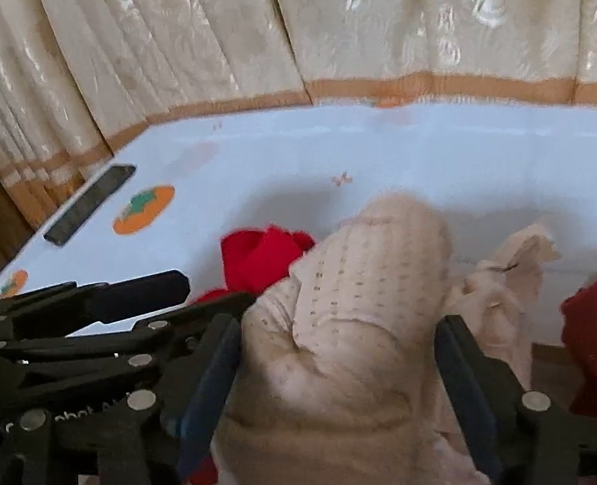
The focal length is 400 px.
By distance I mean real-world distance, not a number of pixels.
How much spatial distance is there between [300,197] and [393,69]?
188mm

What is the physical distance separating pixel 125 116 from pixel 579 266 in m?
0.705

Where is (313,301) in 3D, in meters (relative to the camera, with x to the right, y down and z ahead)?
(0.004, 0.018, 0.118)

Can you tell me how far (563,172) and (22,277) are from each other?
24.12 inches

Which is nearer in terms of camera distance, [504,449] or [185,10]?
[504,449]

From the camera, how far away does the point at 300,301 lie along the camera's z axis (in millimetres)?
121

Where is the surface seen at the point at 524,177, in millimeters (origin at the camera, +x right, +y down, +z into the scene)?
(182, -51, 280)

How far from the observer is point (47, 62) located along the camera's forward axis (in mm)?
552

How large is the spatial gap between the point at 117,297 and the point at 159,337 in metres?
0.079

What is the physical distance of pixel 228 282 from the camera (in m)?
0.189

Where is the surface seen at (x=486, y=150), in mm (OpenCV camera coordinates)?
(167, -81, 319)

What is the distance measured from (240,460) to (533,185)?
0.284m

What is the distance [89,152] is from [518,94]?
72.2 centimetres

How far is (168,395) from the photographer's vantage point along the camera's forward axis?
0.268 ft

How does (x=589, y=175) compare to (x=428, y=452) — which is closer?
(x=428, y=452)

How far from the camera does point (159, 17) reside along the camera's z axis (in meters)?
0.451

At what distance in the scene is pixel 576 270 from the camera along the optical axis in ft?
0.677

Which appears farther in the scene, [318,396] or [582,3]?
[582,3]

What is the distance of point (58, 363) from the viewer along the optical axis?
96mm

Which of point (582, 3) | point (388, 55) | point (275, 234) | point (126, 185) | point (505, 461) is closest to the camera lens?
point (505, 461)

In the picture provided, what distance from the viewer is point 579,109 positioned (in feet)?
1.046

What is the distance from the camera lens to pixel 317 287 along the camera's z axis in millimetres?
120

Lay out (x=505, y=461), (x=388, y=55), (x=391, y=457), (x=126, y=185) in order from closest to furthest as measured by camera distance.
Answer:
1. (x=505, y=461)
2. (x=391, y=457)
3. (x=388, y=55)
4. (x=126, y=185)
